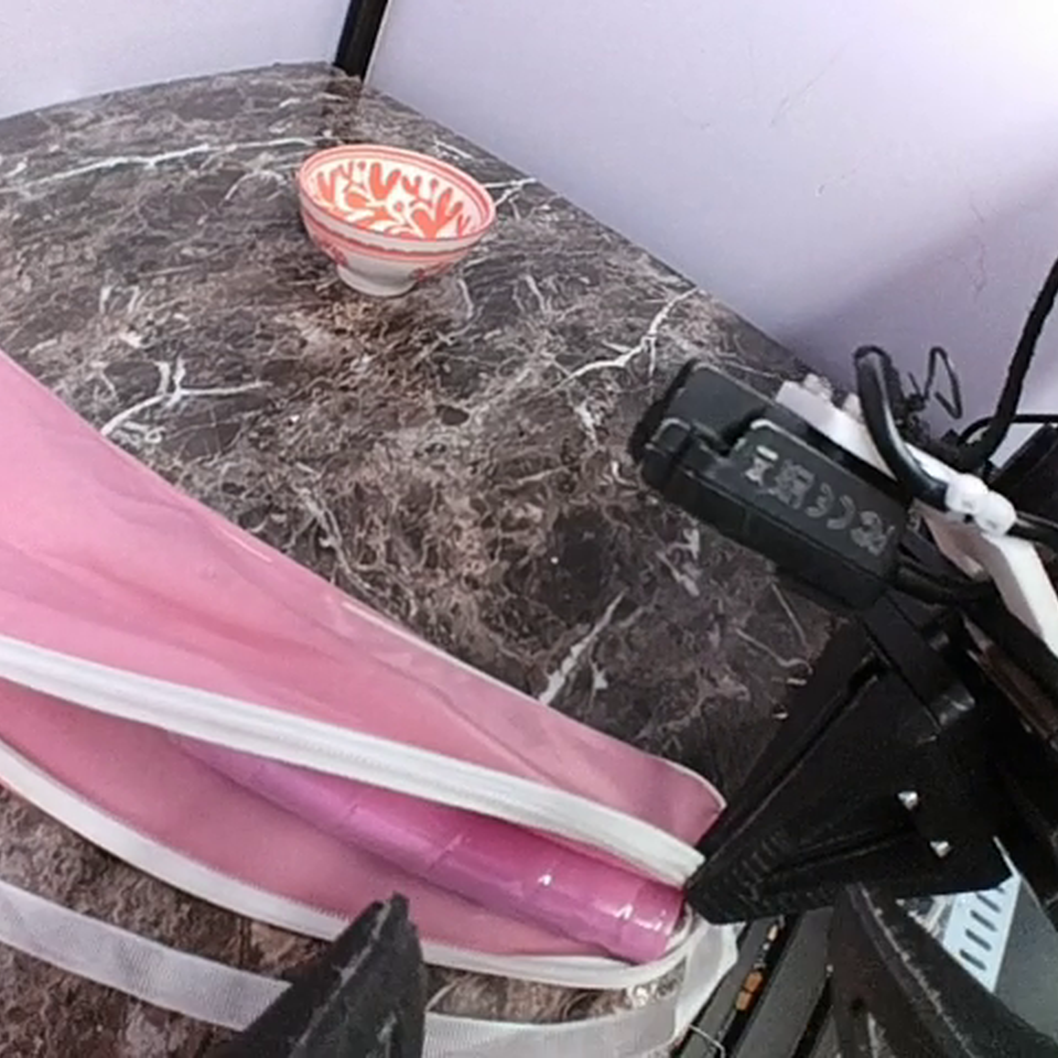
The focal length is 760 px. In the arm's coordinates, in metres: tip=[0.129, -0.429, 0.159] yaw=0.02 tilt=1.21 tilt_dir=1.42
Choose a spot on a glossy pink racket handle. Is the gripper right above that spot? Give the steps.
Glossy pink racket handle: pixel (501, 865)
Spot straight below the gripper: (423, 1021)
Offset right in the image ≈ 0.007 m
Offset up in the image ≈ 0.039 m
Image right, in the arm's axes = (cos(yaw), sin(yaw)) = (cos(0.02), sin(0.02)) = (1.000, 0.020)
Image up, in the arm's axes = (-sin(yaw), cos(yaw)) = (-0.020, 1.000)
Move = offset right × image right + offset up × image up = 0.007 × (1.000, 0.020) + 0.039 × (-0.020, 1.000) = (0.006, 0.039) m
New position = tip + move = (0.129, -0.429) + (0.006, 0.039) = (0.135, -0.390) m
Distance to move = √(0.006² + 0.039²) = 0.039 m
Lined up (within 0.02 m)? 0.039 ≥ 0.02, so no
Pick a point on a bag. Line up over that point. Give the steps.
Bag: pixel (80, 693)
Spot straight below the gripper: (423, 1021)
Offset right in the image ≈ -0.105 m
Offset up in the image ≈ 0.047 m
Image right, in the arm's axes = (cos(yaw), sin(yaw)) = (cos(0.02), sin(0.02)) = (1.000, 0.020)
Image up, in the arm's axes = (-sin(yaw), cos(yaw)) = (-0.020, 1.000)
Move = offset right × image right + offset up × image up = -0.105 × (1.000, 0.020) + 0.047 × (-0.020, 1.000) = (-0.106, 0.045) m
New position = tip + move = (0.129, -0.429) + (-0.106, 0.045) = (0.023, -0.384) m
Distance to move = √((-0.106)² + 0.045²) = 0.115 m
Lined up already (within 0.02 m)? 0.115 ≥ 0.02, so no
